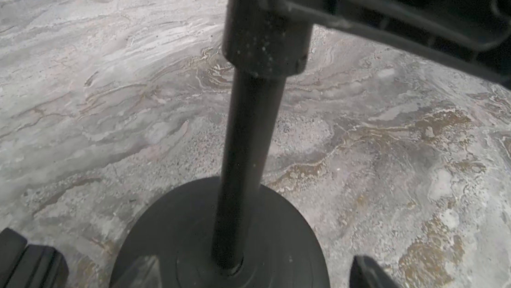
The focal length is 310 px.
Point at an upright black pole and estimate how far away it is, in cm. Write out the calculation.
Position in the image: (249, 143)
Endpoints: (221, 170), (261, 177)
Apparent size = √((261 - 221)² + (177 - 170)²) = 41 px
Physical size ≈ 1.4 cm
Distance = focal length · physical size / apparent size = 310 · 1.4 / 41 = 10.6 cm
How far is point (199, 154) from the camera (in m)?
0.234
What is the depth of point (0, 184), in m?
0.192
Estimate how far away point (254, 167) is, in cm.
10.6
